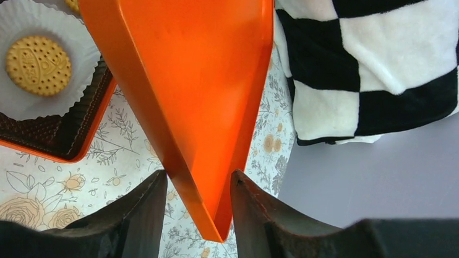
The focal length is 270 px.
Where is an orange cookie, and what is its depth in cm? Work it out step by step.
Pixel: (39, 64)
Edge pixels: (30, 92), (47, 38)
Size in the image = √((47 − 30)² + (92 − 38)²) = 57 px
Real size ≈ 4.7 cm
Distance from the camera = focal length × real size / size in the image = 270 × 4.7 / 57 = 22.3 cm
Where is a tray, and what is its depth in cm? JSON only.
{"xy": [53, 137], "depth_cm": 23.4}
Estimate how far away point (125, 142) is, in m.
0.306
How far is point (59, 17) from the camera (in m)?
0.223
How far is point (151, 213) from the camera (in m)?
0.106
